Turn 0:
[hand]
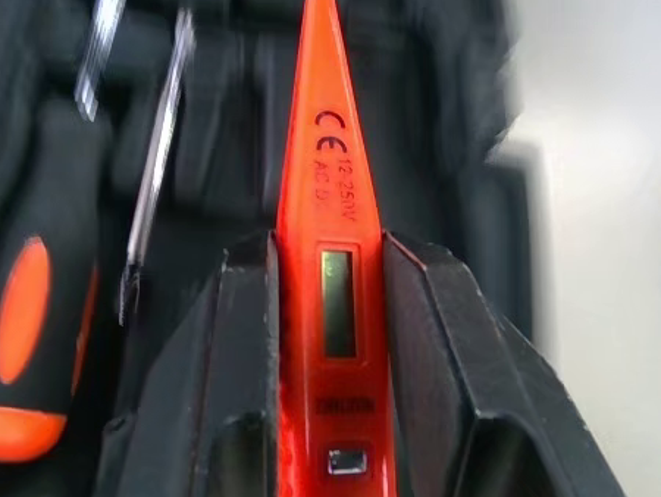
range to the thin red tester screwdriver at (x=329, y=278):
9 cm
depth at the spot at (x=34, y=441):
11 cm
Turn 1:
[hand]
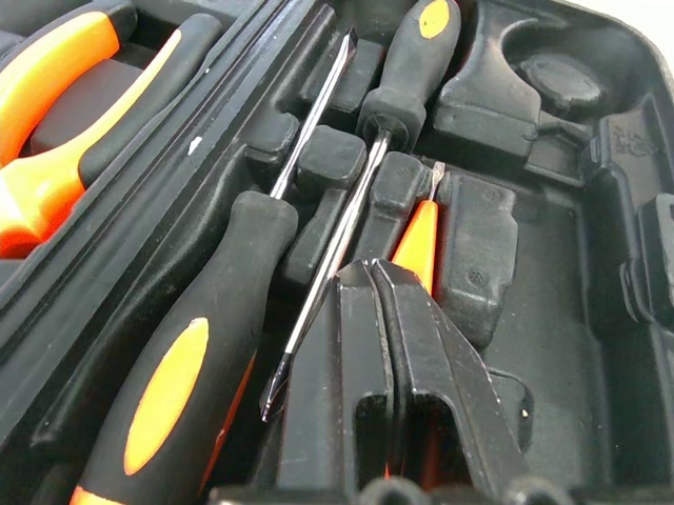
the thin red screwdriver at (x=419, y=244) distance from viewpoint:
11 cm
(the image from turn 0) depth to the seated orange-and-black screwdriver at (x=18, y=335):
11 cm
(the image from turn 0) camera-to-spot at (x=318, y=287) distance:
9 cm
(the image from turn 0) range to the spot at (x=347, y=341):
9 cm
